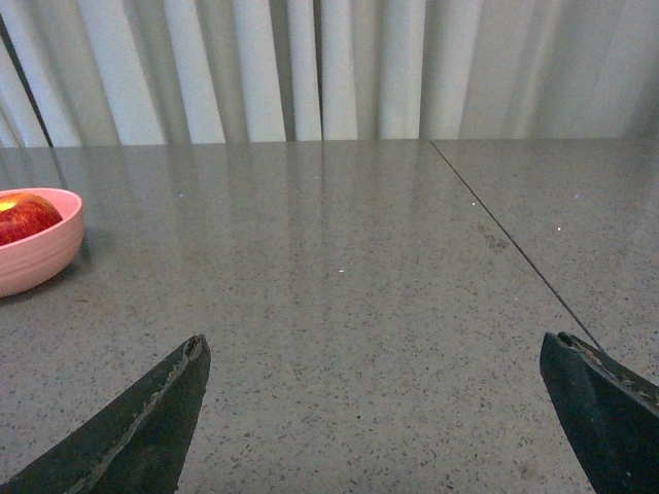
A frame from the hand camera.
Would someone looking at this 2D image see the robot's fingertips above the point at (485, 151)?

No

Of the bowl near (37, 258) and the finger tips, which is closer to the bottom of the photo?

The finger tips

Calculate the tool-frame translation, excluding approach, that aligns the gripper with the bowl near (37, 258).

Left 22.4 centimetres, then down 8.5 centimetres

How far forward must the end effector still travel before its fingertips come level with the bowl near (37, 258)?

18.0 centimetres

